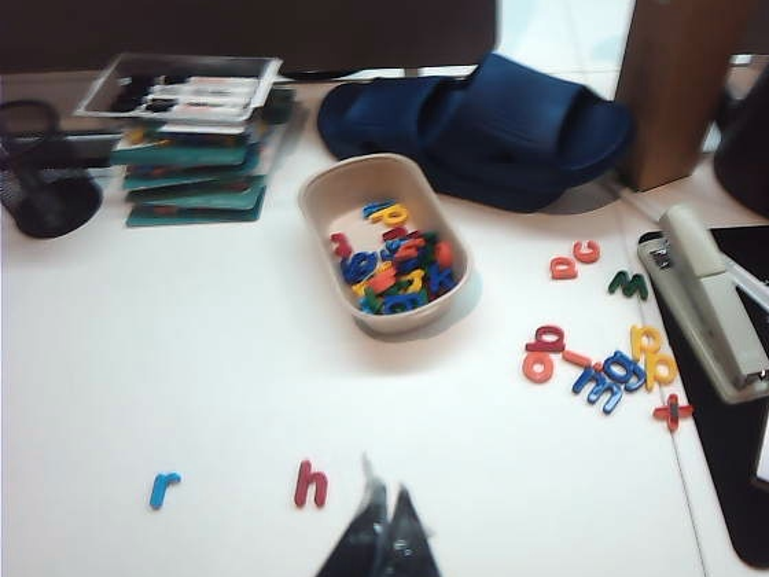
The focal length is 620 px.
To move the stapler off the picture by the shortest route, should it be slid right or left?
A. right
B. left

A

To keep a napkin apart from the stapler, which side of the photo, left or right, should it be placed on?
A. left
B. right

A

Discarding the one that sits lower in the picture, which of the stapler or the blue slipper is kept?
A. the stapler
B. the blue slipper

B

